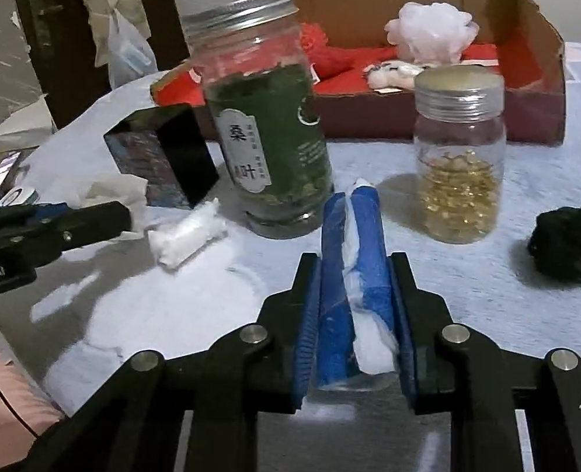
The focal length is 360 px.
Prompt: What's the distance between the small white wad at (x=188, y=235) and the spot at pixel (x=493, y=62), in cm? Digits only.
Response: 35.2

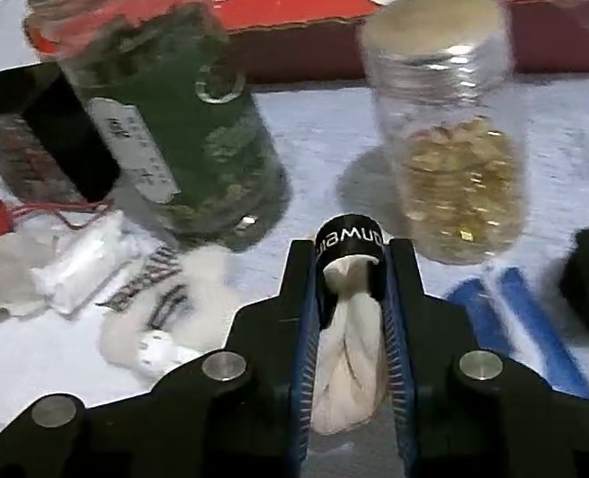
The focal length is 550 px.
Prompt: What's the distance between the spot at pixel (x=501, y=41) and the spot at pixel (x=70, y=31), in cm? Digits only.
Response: 12.3

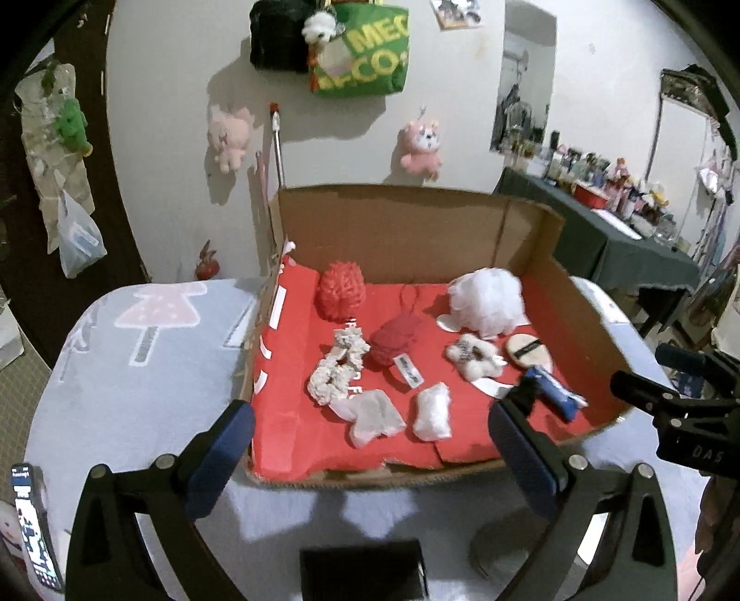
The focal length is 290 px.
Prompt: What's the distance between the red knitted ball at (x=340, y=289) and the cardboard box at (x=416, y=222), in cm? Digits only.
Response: 12.6

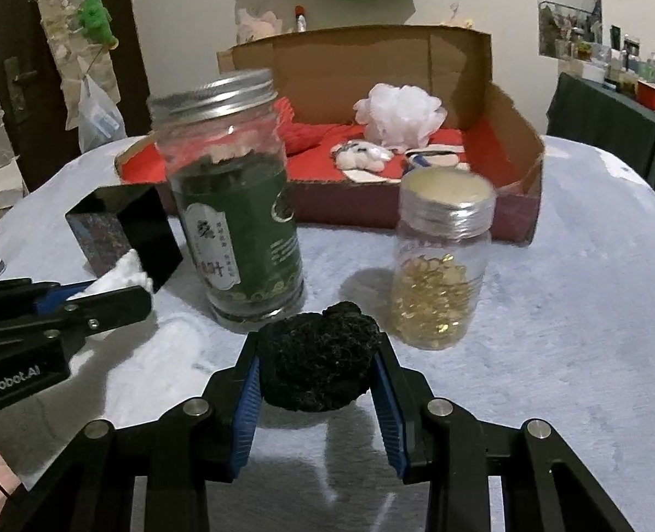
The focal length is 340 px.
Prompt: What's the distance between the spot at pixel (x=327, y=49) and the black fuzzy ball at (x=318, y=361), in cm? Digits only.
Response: 42.1

